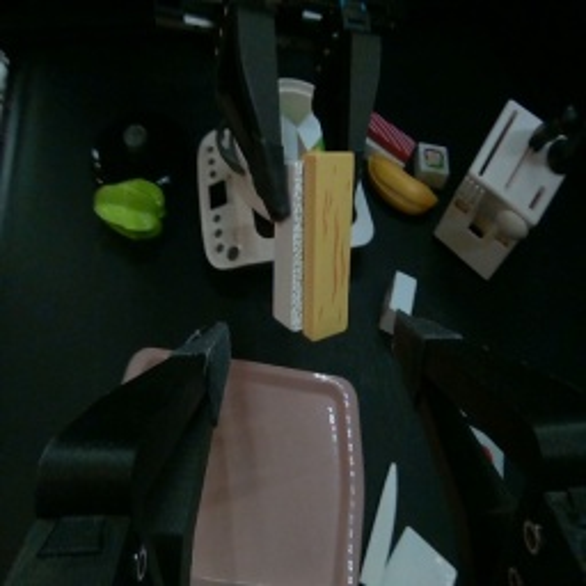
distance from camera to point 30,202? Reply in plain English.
43.7 cm.
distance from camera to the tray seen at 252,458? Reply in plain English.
33.2 cm.
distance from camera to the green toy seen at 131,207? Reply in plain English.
39.1 cm.
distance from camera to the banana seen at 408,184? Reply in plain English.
44.5 cm.
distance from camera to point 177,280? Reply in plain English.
40.4 cm.
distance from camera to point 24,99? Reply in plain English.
50.7 cm.
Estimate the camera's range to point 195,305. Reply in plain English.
It's 39.2 cm away.
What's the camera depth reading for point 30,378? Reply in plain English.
Depth: 35.3 cm.
